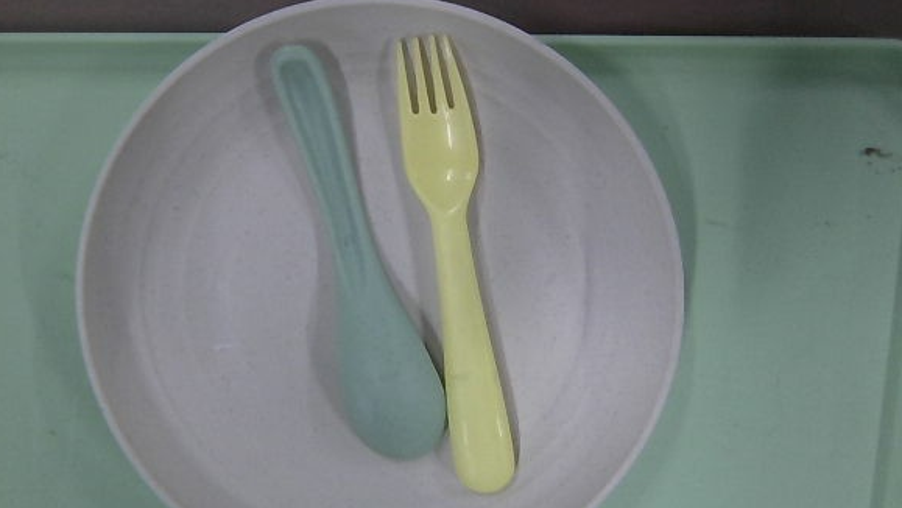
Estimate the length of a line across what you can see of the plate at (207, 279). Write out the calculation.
Real size ≈ 19.5 cm
Opposite edges: (100, 180), (662, 403)
Size in pixels = sqrt((662 - 100)^2 + (403 - 180)^2) = 605 px
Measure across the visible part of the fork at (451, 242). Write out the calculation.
Real size ≈ 16.0 cm
Opposite edges: (427, 36), (481, 491)
Size in pixels = sqrt((481 - 427)^2 + (491 - 36)^2) = 458 px
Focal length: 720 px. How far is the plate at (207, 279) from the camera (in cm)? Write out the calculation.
Depth = focal length * real size / size in pixels = 720 * 19.5 / 605 = 23.2 cm
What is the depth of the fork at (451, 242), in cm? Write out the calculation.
Depth = focal length * real size / size in pixels = 720 * 16.0 / 458 = 25.2 cm
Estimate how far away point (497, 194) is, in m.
0.254
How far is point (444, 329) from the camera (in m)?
0.253
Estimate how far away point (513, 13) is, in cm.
24.9
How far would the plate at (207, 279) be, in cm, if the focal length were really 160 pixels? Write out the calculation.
Depth = focal length * real size / size in pixels = 160 * 19.5 / 605 = 5.2 cm
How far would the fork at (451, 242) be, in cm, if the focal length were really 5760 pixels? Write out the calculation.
Depth = focal length * real size / size in pixels = 5760 * 16.0 / 458 = 201.2 cm
